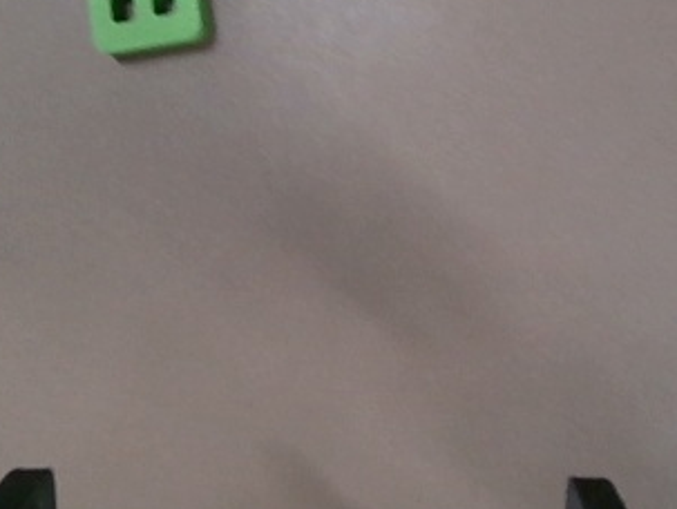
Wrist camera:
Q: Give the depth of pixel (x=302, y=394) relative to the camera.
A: I'd estimate 9.5 inches.
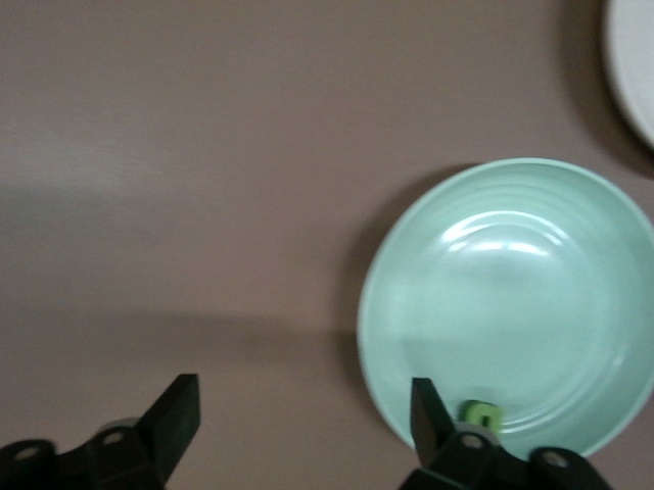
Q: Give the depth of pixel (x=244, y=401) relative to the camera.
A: I'd estimate 9.9 inches.
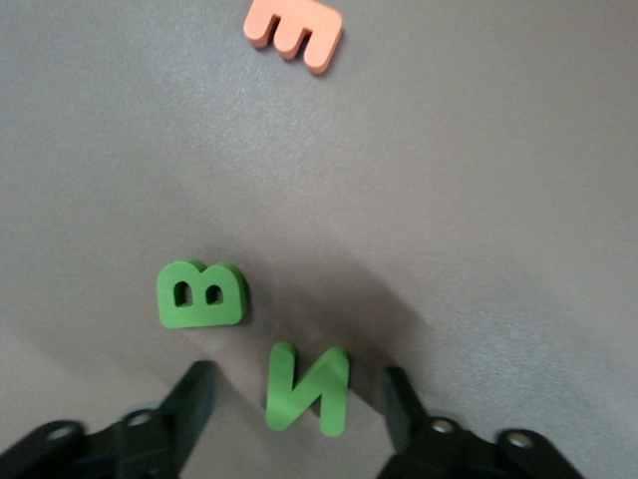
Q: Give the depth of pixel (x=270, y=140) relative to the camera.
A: I'd estimate 5.7 inches.
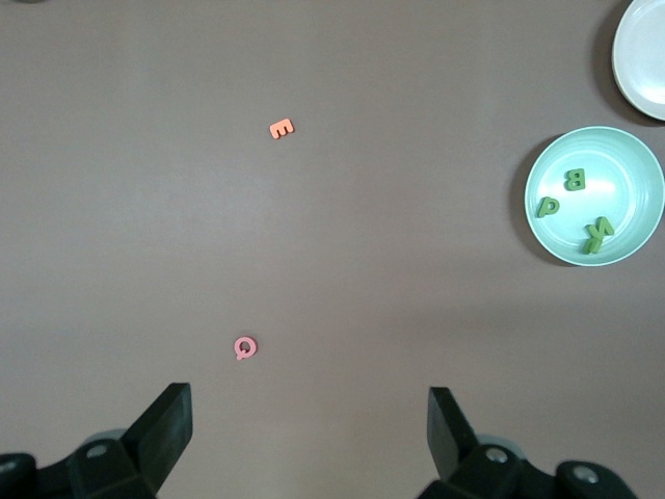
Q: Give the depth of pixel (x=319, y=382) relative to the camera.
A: I'd estimate 24.5 inches.
